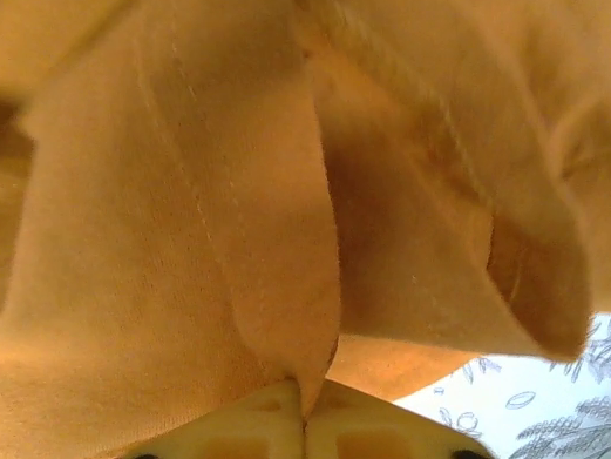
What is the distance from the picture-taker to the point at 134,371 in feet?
0.359

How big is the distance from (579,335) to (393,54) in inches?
3.15

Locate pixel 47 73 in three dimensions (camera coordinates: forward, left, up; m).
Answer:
(0.105, 0.060, 0.037)

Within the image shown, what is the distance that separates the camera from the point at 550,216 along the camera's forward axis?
0.360 ft

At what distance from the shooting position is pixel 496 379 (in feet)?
0.428

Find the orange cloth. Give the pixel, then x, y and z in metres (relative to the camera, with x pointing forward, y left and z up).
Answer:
[154, 238], at (0.102, 0.034, -0.002)

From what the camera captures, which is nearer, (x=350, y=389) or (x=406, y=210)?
(x=350, y=389)

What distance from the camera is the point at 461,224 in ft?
0.362

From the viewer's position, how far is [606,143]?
110mm

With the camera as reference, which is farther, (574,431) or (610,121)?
(574,431)

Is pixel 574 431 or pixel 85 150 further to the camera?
pixel 574 431

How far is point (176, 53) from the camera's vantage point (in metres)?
0.093

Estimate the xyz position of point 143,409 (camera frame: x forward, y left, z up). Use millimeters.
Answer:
(111, 40, -44)

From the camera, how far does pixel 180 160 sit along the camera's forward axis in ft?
0.316

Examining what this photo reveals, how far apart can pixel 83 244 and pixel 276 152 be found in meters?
0.049

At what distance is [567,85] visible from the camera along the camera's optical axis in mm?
107

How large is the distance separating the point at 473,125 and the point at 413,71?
19 millimetres

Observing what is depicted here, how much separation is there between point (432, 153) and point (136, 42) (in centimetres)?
7.1
